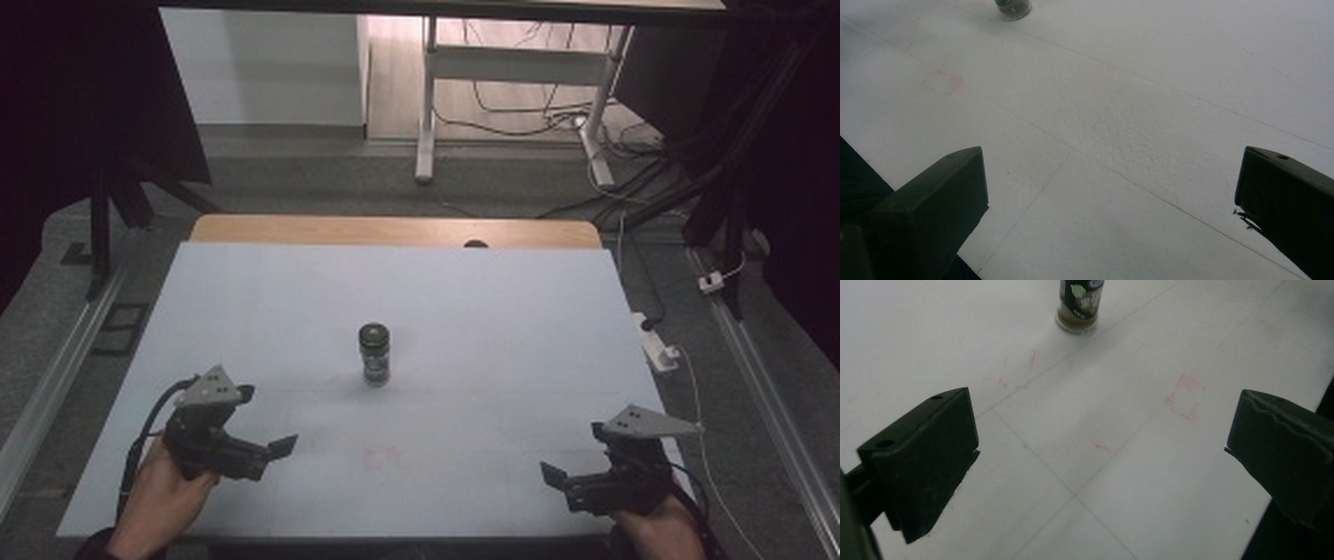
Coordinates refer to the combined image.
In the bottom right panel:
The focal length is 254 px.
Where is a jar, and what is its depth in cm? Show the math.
Location: (1081, 303)
Edges: (1060, 303), (1098, 307)
Size in pixels = √((1098 - 1060)² + (307 - 303)²) = 38 px
True size ≈ 3.4 cm
Depth = focal length × true size / size in pixels = 254 × 3.4 / 38 = 22.7 cm
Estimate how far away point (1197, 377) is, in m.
0.241
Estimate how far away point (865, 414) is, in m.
0.177
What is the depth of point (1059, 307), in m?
0.233
